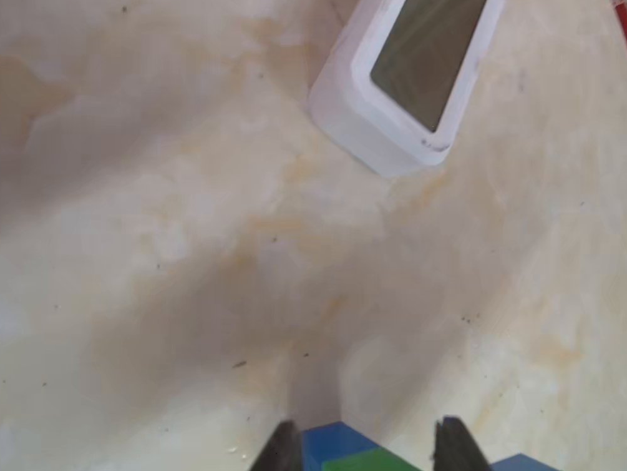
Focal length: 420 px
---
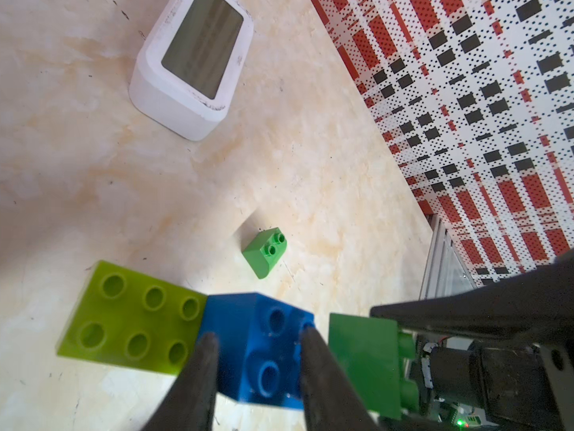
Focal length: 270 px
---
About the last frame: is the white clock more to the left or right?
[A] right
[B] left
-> [B]
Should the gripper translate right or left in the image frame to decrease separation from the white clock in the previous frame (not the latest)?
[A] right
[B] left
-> [A]
